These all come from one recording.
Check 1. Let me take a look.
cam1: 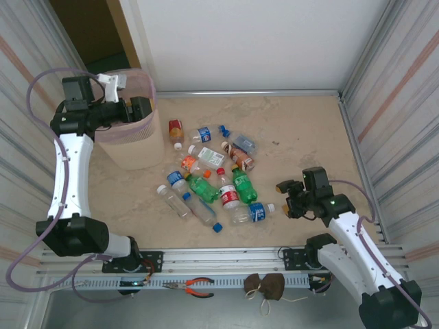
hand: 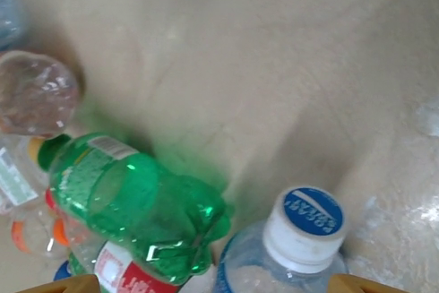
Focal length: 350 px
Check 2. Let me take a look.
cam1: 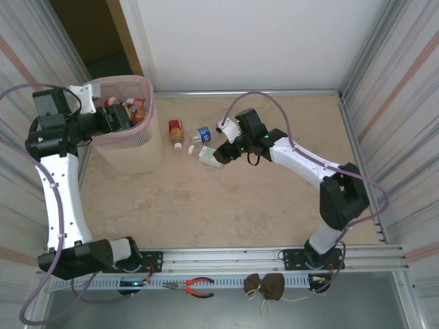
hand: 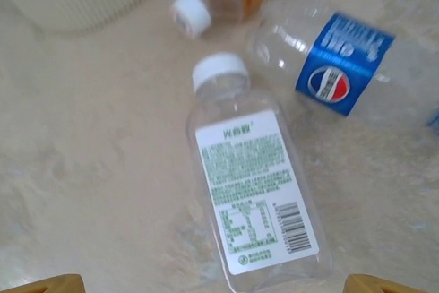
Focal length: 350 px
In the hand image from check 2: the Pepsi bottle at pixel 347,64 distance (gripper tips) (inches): 7
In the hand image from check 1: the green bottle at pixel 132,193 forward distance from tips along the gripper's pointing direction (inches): 4
